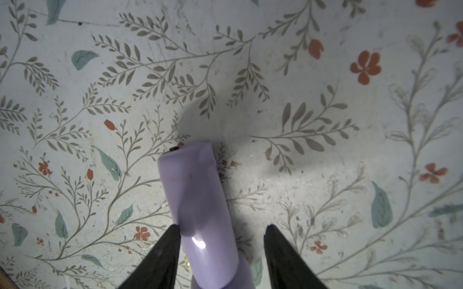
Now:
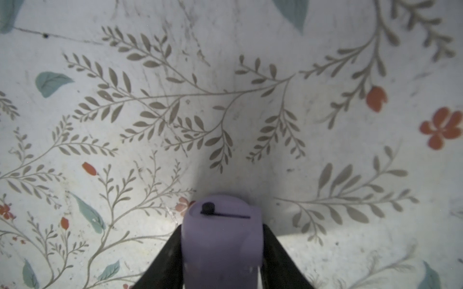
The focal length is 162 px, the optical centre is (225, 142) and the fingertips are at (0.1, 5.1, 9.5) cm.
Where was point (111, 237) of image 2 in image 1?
[126, 183]
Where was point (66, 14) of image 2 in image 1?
[94, 7]
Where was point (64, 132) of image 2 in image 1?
[91, 96]
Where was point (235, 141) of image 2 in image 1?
[217, 91]
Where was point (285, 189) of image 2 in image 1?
[257, 128]
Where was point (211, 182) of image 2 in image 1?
[201, 127]
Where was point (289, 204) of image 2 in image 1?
[261, 140]
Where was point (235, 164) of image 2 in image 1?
[218, 111]
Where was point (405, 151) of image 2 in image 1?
[343, 88]
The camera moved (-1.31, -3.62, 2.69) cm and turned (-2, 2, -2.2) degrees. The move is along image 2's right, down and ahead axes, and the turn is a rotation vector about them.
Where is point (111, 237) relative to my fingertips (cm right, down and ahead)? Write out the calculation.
Same point in image 1: (126, 183)
Lens distortion: small
Without the rotation = (126, 183) rotated by (2, -2, 2.2) degrees = (117, 174)
Shift in y = 174 - 237 = -63 px
Pixels from centre = 174 - 142 = 32 px
Depth = (focal length · move down - pixels from centre · move ahead) / shift = (162 · (-3.62) - 32 · 2.69) / (-63) = (-586.44 - 86.08) / (-63) = -672.52 / (-63) = 10.7 cm
Right of the camera ≈ -7.5 cm
Down from the camera ≈ 5.9 cm
From the fingertips = (right, down, depth) - fingertips = (-7.5, 5.9, 10.7) - (0.1, 5.1, 9.5) = (-7.6, 0.8, 1.2) cm
Between the fingers? no
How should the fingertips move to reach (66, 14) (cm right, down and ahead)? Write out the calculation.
Same point in image 1: (94, 7)
Lens distortion: small, but non-square pixels can throw off triangulation
Estimated depth ≈ 7.7 cm
Right of the camera ≈ -7.5 cm
Down from the camera ≈ -5.7 cm
From the fingertips = (right, down, depth) - fingertips = (-7.5, -5.7, 7.7) - (0.1, 5.1, 9.5) = (-7.6, -10.8, -1.8) cm
Between the fingers? no
